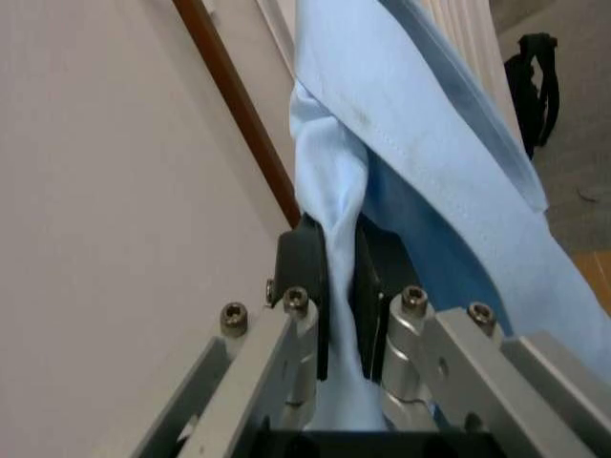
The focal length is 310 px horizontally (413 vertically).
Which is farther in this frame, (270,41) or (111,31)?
(270,41)

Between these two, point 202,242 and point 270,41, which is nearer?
point 202,242

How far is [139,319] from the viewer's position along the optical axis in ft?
1.619

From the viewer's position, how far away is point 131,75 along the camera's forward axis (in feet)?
1.809

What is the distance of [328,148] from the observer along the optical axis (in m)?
0.136

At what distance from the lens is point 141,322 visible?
49.4cm

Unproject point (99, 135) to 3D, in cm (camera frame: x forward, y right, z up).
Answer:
(48.3, -32.0, 11.5)

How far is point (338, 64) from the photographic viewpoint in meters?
0.134

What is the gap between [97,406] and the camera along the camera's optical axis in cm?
42.6

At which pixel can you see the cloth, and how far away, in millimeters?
(419, 143), 122 millimeters

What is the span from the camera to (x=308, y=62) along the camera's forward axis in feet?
0.457

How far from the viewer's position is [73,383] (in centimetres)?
40.4

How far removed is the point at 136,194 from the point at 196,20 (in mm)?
328

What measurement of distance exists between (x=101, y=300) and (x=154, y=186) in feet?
0.563

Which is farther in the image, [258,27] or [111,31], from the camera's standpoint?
[258,27]

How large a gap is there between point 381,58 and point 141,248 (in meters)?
0.493

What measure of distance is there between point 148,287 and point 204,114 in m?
0.319

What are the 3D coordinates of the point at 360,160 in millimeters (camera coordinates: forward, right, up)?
(135, 25, 23)
